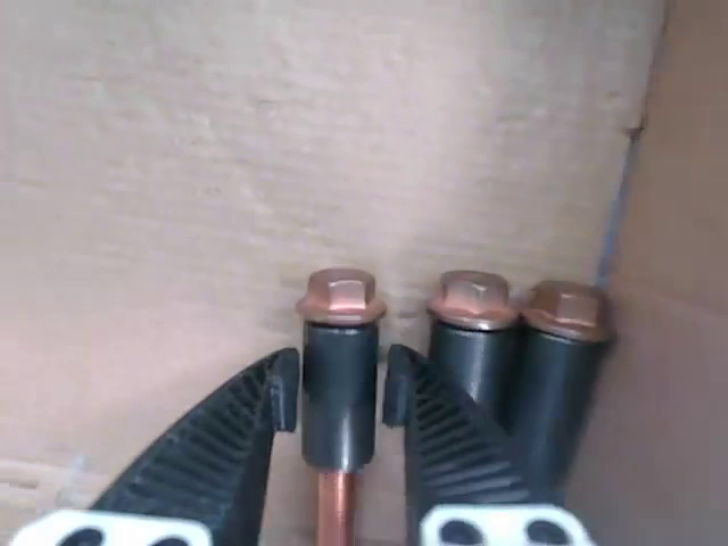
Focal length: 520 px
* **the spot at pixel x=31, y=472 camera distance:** 16 centimeters
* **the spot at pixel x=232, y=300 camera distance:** 15 centimeters
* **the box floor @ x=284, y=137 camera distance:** 14 centimeters
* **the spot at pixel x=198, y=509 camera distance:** 8 centimeters
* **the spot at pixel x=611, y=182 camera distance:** 14 centimeters
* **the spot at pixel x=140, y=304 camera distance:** 15 centimeters
